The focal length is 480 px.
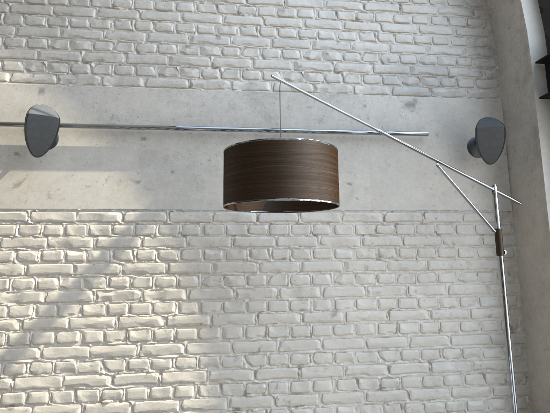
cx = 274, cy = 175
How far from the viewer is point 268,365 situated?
2.84 metres

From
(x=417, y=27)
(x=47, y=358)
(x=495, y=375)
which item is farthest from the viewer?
(x=417, y=27)

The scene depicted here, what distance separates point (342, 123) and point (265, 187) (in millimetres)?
1293

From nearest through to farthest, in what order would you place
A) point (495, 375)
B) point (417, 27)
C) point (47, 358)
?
point (47, 358)
point (495, 375)
point (417, 27)

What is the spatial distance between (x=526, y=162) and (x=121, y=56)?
2.69 metres

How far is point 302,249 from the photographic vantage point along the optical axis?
9.78 feet

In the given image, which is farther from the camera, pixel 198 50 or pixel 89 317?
pixel 198 50

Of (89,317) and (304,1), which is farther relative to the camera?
(304,1)

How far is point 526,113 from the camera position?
10.1ft

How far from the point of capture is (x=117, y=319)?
110 inches

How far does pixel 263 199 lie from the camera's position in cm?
202

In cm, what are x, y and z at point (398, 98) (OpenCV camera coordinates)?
(84, -53, 323)

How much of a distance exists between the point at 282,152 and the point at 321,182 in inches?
8.6

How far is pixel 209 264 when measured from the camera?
2892mm

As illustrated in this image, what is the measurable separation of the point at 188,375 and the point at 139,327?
40 cm

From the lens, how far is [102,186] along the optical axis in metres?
2.90

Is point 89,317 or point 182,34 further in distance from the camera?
point 182,34

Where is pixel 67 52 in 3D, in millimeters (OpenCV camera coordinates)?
(-1318, -777, 3017)

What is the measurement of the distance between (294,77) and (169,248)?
1.36m

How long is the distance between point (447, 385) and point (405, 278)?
0.69 metres

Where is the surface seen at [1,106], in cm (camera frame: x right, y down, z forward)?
(-167, -42, 291)

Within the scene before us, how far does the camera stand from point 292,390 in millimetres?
2823

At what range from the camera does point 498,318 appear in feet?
10.0
